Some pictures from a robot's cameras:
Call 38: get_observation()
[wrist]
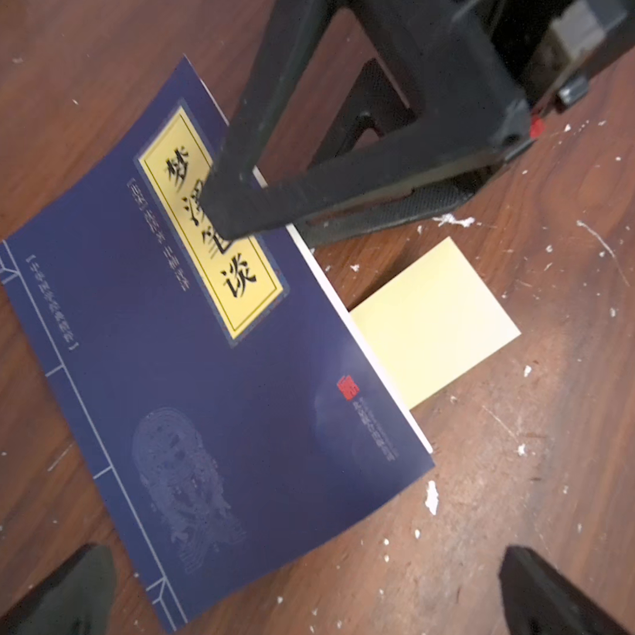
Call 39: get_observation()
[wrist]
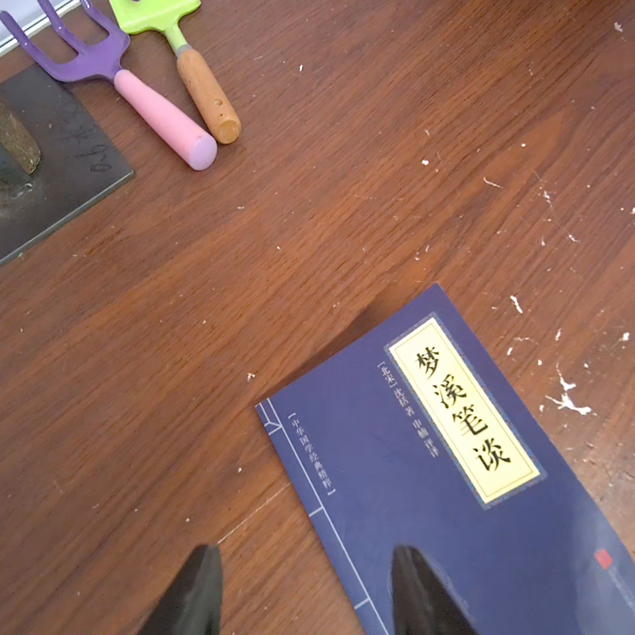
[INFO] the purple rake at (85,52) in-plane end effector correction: 18.9 centimetres to the left, 12.5 centimetres up
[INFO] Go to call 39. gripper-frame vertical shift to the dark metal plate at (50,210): 2.2 centimetres up
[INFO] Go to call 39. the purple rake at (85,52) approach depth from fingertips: 33.4 centimetres
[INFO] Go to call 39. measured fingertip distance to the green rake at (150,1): 42.2 centimetres
